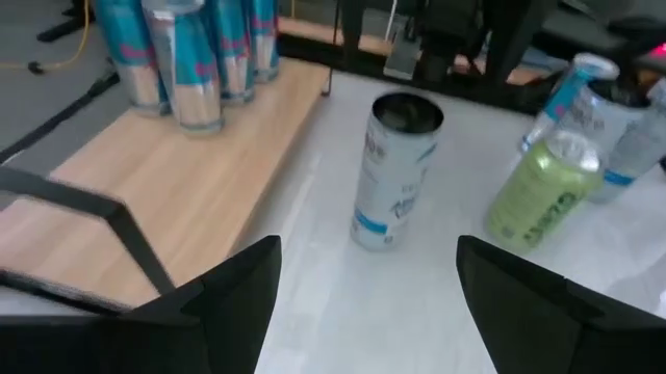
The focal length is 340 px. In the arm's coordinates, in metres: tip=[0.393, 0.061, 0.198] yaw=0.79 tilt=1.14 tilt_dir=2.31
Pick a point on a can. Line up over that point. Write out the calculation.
Can: at (395, 170)
Where the gripper would land: below the picture
Offset right in the picture ≈ 0.044 m
Offset up in the picture ≈ 0.128 m
Picture right, in the arm's axes = (cos(yaw), sin(yaw)) = (cos(0.79), sin(0.79)) = (0.704, 0.710)
Picture up, in the arm's axes = (-sin(yaw), cos(yaw)) = (-0.710, 0.704)
Move = offset right * picture right + offset up * picture up = 0.044 * (0.704, 0.710) + 0.128 * (-0.710, 0.704) = (-0.060, 0.121) m
Target = tip + move = (0.393, 0.061) + (-0.060, 0.121) = (0.333, 0.182) m
Distance to move = sqrt((-0.060)^2 + 0.121^2) = 0.135 m
Lined up to begin with (within 0.02 m)? 0.135 >= 0.02, so no
